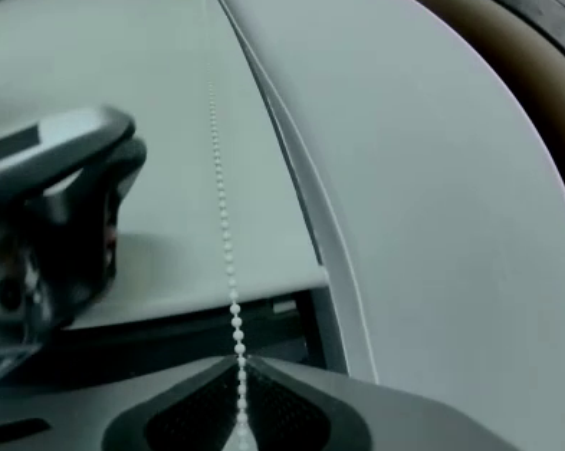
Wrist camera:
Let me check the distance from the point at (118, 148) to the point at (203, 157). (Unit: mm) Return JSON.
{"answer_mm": 174}
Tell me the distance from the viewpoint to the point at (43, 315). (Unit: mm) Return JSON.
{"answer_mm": 66}
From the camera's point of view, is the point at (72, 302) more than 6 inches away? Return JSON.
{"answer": false}
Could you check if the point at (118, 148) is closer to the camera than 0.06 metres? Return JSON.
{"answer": false}
